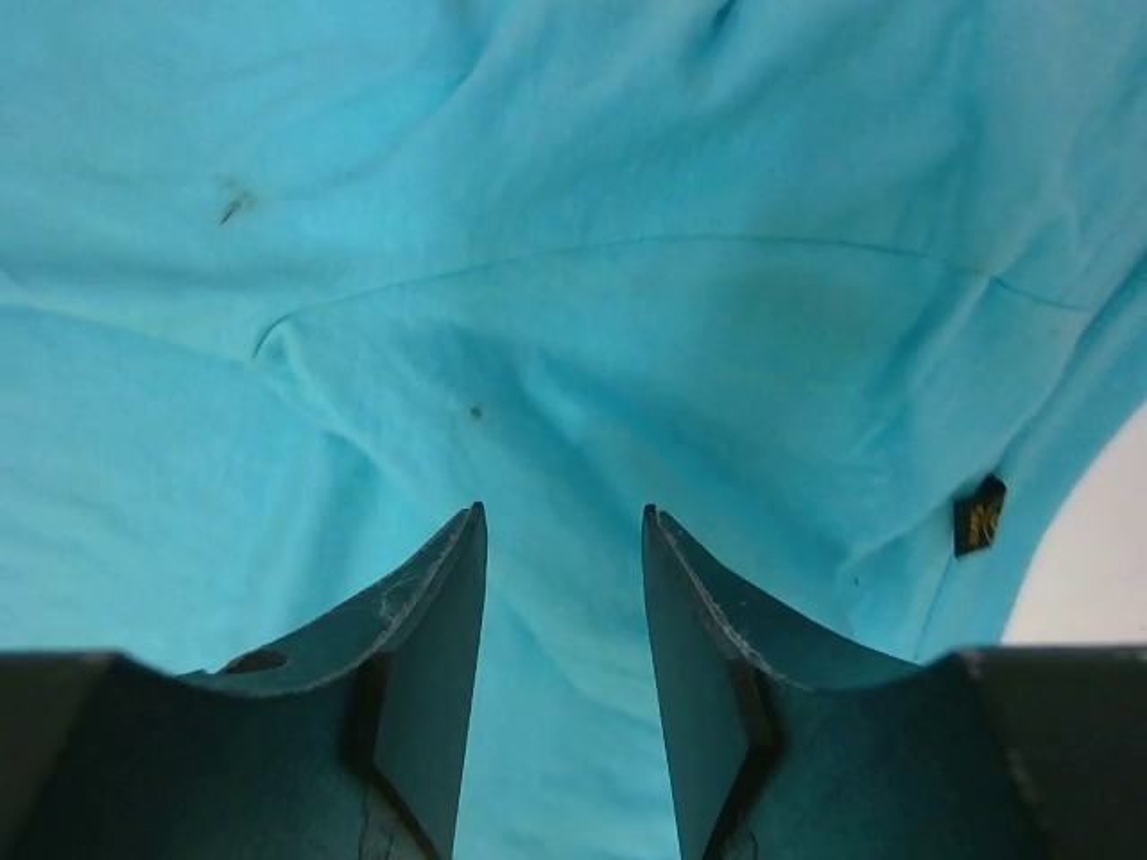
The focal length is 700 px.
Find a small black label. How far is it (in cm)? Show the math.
Pixel: (977, 511)
Endpoints: (965, 554), (985, 478)
Size in the image = sqrt((985 - 965)**2 + (554 - 478)**2) = 79 px
True size ~ 2.0 cm
Distance from the camera = focal length * true size / size in the image = 700 * 2.0 / 79 = 17.7 cm
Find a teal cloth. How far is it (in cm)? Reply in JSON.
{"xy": [775, 273], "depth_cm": 16.4}
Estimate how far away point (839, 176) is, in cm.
15.4
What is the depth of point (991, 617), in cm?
19.6
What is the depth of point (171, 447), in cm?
20.8
